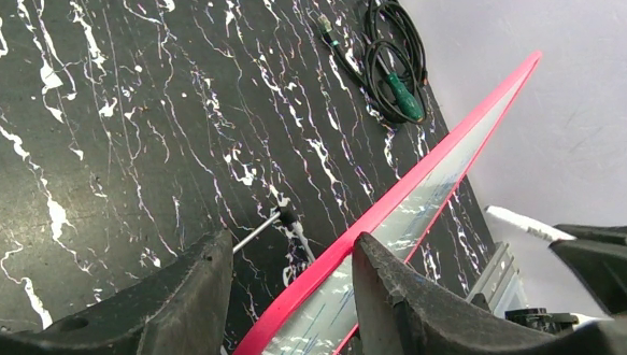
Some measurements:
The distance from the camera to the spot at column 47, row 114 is 0.34 m.
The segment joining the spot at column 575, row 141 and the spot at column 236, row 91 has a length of 0.61 m.
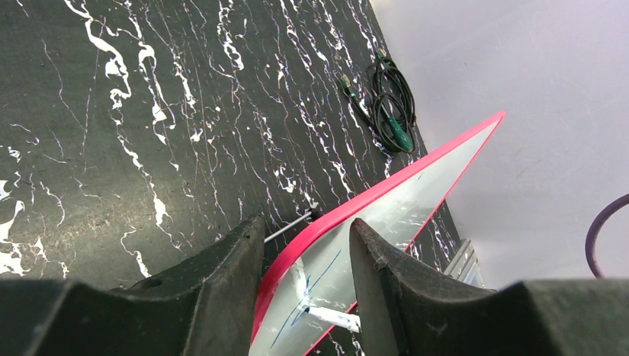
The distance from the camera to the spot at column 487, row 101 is 0.80 m.
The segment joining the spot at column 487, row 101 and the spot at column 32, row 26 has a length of 0.85 m.
